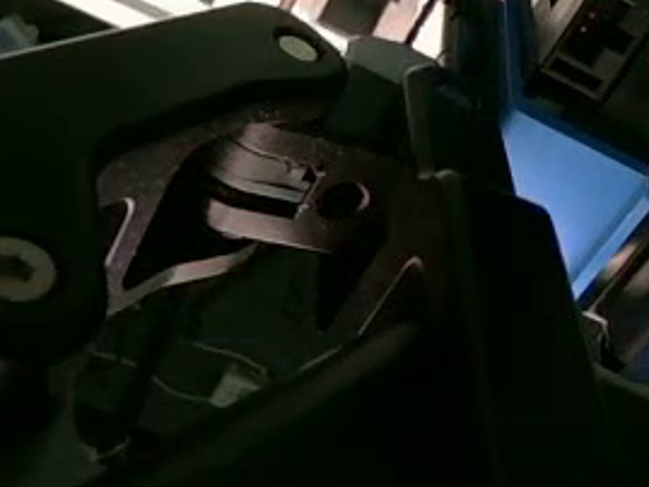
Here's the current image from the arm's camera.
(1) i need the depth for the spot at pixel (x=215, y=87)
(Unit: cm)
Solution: approx. 9.7 centimetres
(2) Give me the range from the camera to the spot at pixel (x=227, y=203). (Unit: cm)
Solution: approx. 10.9 centimetres
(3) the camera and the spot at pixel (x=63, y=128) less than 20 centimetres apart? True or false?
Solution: true
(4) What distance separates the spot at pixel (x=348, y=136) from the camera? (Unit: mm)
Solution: approx. 109 millimetres
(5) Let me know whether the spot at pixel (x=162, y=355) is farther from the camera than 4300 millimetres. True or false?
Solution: false
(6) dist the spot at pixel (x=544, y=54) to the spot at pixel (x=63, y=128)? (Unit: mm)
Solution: approx. 71 millimetres
